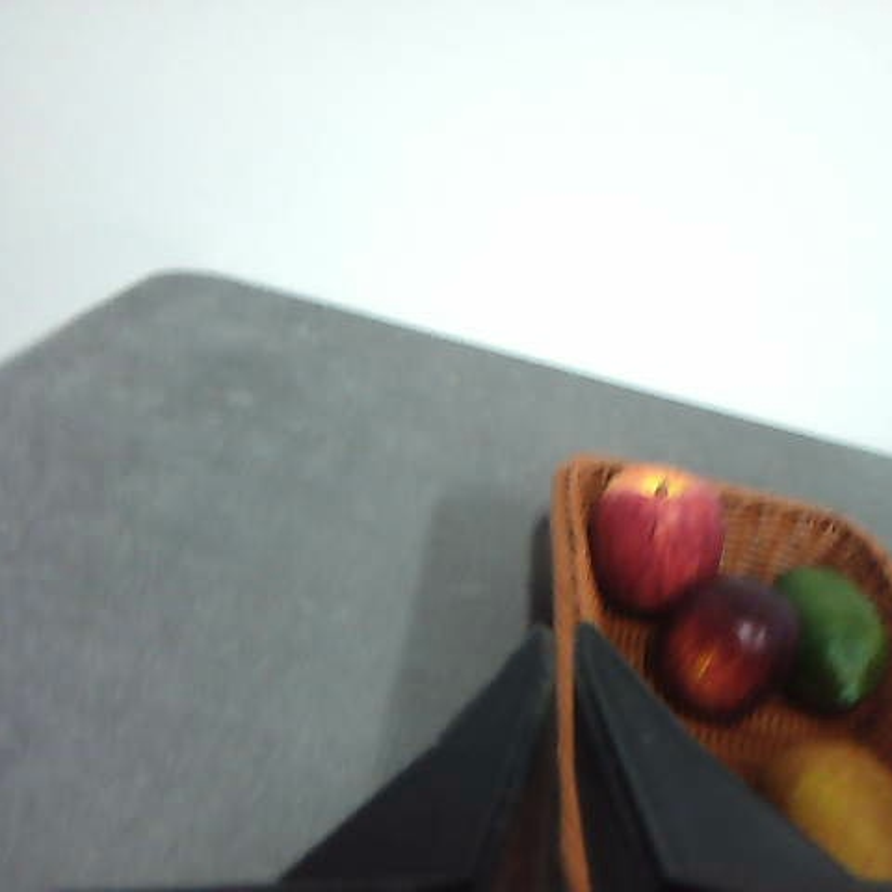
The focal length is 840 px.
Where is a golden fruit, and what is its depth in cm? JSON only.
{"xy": [852, 809], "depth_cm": 30.0}
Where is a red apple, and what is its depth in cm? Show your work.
Pixel: (660, 536)
Opposite edges: (656, 469), (656, 612)
Span in pixels = 612 - 469 = 143 px
Actual span ≈ 7.5 cm
Depth = focal length · actual span / span in pixels = 840 · 7.5 / 143 = 44.1 cm
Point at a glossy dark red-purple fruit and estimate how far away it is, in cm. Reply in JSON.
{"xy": [721, 643], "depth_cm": 36.9}
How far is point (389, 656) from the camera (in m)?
0.382
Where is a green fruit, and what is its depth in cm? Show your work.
Pixel: (833, 638)
Opposite edges: (825, 567), (844, 711)
Span in pixels = √((844 - 825)² + (711 - 567)²) = 145 px
Actual span ≈ 7.4 cm
Depth = focal length · actual span / span in pixels = 840 · 7.4 / 145 = 42.9 cm
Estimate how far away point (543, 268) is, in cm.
73.1
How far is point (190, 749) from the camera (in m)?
0.310
